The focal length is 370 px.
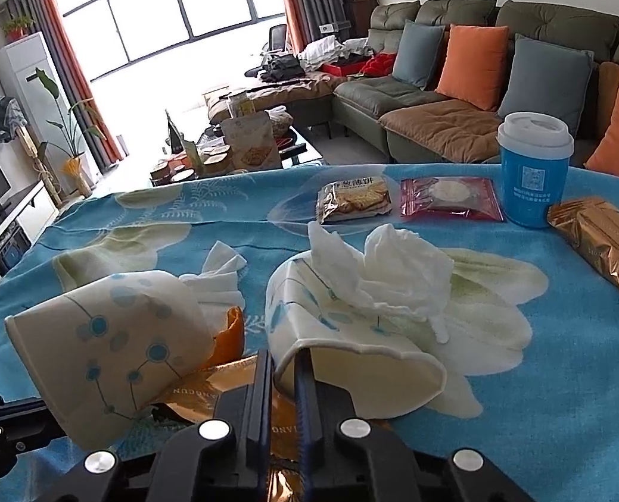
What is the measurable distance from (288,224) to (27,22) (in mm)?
3890

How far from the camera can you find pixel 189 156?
1217mm

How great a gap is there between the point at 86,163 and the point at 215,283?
356.6 centimetres

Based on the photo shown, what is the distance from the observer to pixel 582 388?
13.5cm

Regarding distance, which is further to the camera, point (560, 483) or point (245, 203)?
point (245, 203)

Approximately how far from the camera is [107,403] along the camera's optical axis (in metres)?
0.122

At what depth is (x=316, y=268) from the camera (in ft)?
0.476

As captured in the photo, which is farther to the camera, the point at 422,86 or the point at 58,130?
the point at 58,130

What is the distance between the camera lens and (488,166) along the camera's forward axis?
30.8 cm

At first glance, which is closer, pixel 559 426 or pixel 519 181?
pixel 559 426

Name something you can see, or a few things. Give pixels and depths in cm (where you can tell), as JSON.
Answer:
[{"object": "red packet", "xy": [450, 198], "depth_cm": 27.7}, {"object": "biscuit packet", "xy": [352, 201], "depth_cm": 29.0}, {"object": "blue flowered tablecloth", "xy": [605, 394]}, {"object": "gold snack packet", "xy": [611, 239]}, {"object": "gold foil wrapper", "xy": [218, 388]}, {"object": "blue lidded cup", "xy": [535, 168], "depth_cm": 21.1}]

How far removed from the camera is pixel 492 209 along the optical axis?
262 millimetres

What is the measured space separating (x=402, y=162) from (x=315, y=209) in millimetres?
1401

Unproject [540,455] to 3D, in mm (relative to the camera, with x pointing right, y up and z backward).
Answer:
(104, -87, -117)

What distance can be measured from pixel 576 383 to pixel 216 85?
5.034 metres

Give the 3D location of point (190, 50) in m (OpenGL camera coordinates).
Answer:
(-1.542, 2.739, -4.211)

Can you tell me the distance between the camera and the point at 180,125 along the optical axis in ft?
13.077

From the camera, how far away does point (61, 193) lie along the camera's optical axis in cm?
280.2
